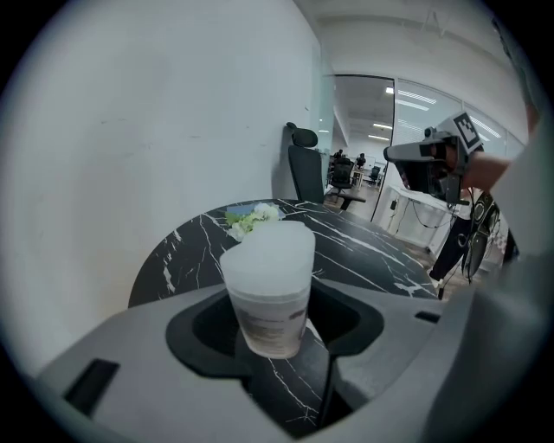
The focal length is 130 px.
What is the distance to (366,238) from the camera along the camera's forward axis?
39.8 centimetres

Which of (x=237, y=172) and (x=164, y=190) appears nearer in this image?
(x=164, y=190)

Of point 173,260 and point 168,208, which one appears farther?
point 168,208

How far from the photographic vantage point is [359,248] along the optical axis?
1.142 ft

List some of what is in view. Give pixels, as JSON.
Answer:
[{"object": "cotton swab container", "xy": [270, 285]}]

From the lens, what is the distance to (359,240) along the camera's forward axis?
1.257 feet

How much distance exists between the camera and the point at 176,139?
323 millimetres

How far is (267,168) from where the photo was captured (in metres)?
0.79

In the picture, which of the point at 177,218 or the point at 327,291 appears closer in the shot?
the point at 327,291

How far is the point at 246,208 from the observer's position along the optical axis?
0.55m

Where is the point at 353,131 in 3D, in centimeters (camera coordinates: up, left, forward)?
(294.9, -259.5, 353.8)

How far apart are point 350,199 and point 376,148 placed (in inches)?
164.26

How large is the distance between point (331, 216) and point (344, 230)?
0.11 meters

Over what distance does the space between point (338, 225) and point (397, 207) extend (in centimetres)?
139.8

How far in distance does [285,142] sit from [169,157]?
77.4 centimetres

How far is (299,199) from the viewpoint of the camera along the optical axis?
858 millimetres

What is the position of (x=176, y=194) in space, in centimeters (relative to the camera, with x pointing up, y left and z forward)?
(8.7, 34.6, 38.4)

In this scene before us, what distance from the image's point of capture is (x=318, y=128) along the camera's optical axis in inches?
46.41
